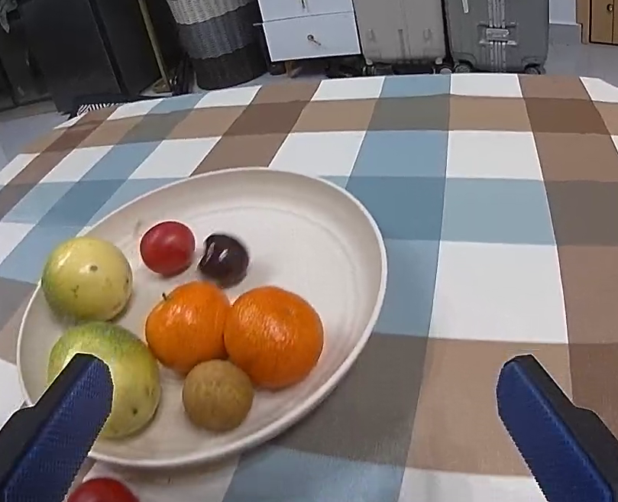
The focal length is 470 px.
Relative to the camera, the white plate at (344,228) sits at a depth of 25.3 cm.
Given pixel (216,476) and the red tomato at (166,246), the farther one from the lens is the red tomato at (166,246).
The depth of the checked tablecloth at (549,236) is 23.5 cm.
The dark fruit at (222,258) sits 23.6 cm from the camera.
